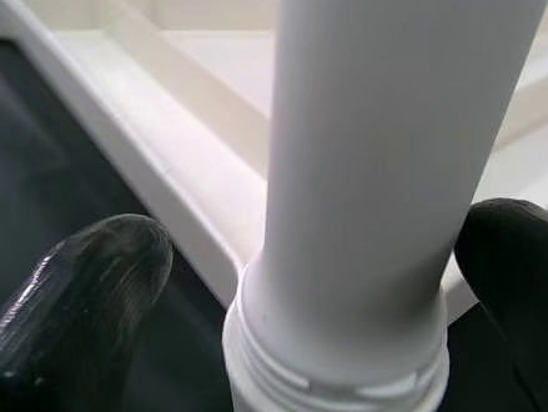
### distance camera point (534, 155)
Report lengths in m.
0.203 metres.

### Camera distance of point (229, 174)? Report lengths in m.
0.194 metres.

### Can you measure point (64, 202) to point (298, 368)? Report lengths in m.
0.141 metres.

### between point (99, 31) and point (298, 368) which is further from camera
Point (99, 31).

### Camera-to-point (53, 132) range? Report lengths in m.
0.239 metres.

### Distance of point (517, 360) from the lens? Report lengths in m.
0.079 metres.

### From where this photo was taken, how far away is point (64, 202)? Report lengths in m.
0.202 metres.

